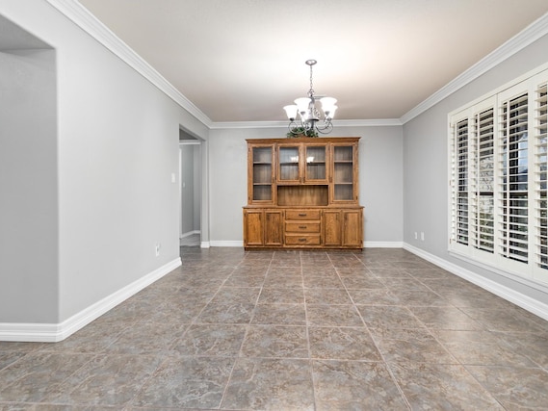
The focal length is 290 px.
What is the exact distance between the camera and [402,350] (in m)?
1.88

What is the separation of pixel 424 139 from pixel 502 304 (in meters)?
2.88

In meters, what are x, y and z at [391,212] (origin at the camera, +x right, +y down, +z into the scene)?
(2.31, 0.13, 5.74)

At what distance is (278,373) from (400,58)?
3191 mm

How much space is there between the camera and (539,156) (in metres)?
2.41

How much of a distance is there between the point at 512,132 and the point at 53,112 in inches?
154

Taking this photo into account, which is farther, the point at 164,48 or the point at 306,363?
the point at 164,48

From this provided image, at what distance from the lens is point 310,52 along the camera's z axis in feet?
9.75

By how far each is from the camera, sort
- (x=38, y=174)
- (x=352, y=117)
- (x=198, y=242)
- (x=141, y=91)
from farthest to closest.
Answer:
(x=198, y=242)
(x=352, y=117)
(x=141, y=91)
(x=38, y=174)

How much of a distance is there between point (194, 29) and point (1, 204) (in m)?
2.01

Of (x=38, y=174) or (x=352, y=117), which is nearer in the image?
(x=38, y=174)

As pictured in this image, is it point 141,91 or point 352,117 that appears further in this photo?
point 352,117

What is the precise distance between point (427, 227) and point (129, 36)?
4.62 metres

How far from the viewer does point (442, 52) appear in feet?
9.79

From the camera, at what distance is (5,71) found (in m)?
2.10

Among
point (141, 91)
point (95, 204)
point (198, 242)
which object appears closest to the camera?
point (95, 204)

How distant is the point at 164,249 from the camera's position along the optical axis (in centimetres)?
383

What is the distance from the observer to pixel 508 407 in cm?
136

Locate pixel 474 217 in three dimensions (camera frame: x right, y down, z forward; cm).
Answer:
(232, 13, 337)

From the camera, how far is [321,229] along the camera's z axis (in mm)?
5367

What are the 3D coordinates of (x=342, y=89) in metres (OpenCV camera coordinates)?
(0.95, -1.60, 4.07)

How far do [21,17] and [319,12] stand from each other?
2.01 metres

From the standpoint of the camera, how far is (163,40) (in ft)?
9.07
